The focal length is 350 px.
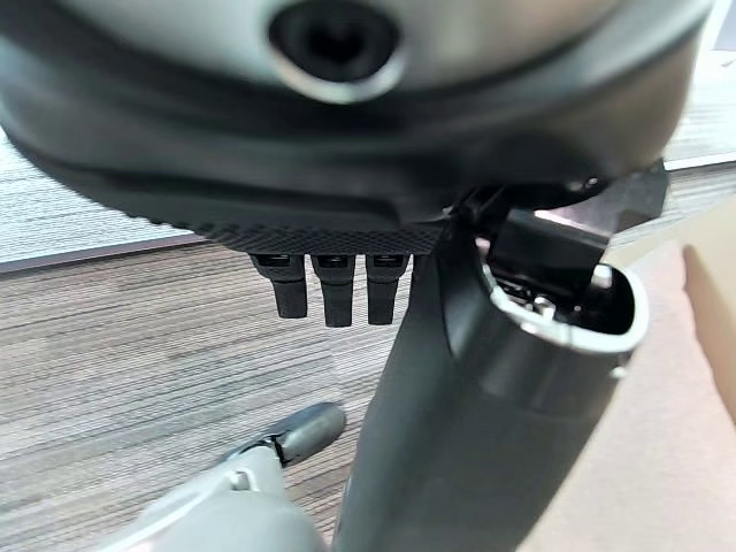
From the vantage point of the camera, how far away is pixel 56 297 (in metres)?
0.557

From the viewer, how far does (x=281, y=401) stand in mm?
595

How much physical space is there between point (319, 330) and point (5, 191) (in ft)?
1.767

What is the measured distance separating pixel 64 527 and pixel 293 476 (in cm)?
33.5

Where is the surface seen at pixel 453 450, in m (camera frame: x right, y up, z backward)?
(0.015, -0.035, -0.077)

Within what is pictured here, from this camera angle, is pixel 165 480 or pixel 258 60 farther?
pixel 165 480

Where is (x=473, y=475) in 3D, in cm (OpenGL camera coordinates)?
(2.0, -4.1, -7.7)

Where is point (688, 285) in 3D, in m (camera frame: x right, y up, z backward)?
(0.359, 0.004, -0.412)

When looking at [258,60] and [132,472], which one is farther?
[132,472]

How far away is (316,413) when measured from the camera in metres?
0.530

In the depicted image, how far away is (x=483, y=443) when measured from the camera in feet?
0.236

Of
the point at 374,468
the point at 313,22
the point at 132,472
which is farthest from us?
the point at 132,472

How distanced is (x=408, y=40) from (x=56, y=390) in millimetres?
731

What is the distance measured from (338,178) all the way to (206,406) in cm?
62.0

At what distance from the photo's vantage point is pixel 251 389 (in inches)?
23.20

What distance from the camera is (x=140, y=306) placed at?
578 mm

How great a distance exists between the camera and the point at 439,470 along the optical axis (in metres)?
0.081

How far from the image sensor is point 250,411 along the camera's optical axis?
22.94 inches

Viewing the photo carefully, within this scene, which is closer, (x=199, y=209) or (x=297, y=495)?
(x=199, y=209)

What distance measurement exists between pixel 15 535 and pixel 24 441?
136 mm

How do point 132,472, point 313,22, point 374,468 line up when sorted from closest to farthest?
point 313,22 < point 374,468 < point 132,472

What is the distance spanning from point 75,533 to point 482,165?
758 millimetres

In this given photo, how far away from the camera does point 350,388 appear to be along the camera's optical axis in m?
0.621
